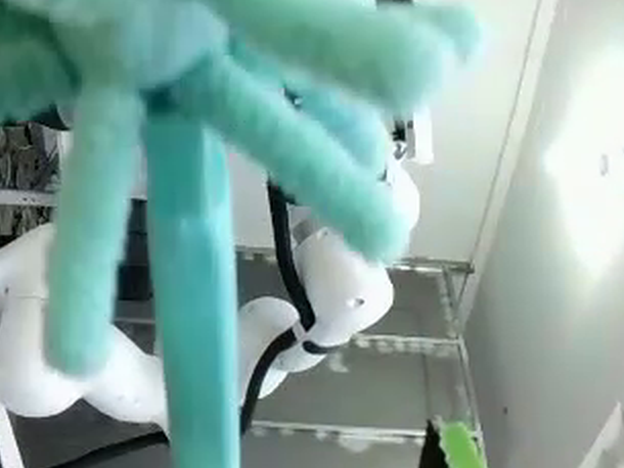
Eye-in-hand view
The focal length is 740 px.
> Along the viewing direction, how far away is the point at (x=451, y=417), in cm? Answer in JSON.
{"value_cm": 354.6}
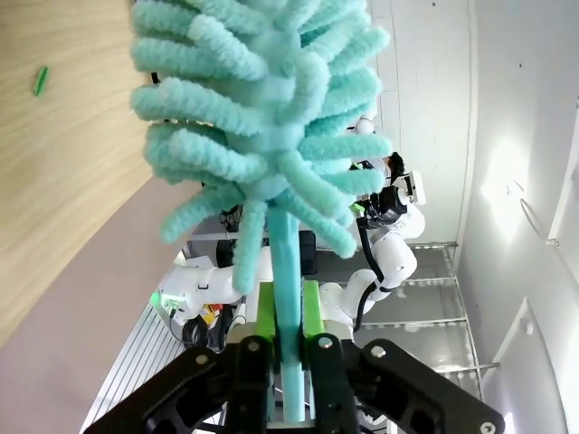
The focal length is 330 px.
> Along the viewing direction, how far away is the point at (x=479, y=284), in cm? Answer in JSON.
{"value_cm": 307.4}
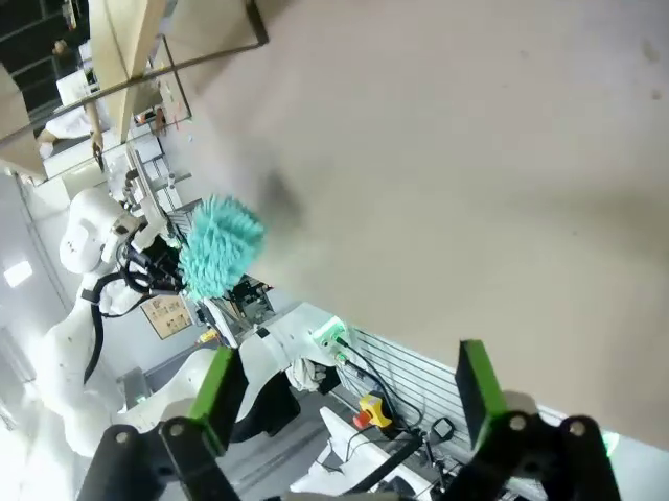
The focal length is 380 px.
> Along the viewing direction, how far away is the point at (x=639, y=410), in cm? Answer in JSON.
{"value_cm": 20.5}
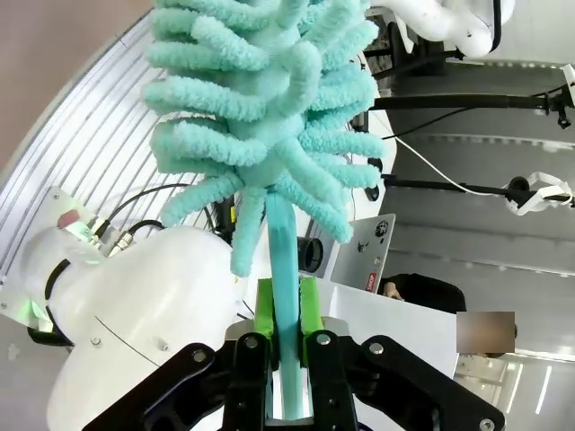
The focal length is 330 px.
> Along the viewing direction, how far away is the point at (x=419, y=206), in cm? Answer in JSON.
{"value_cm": 264.8}
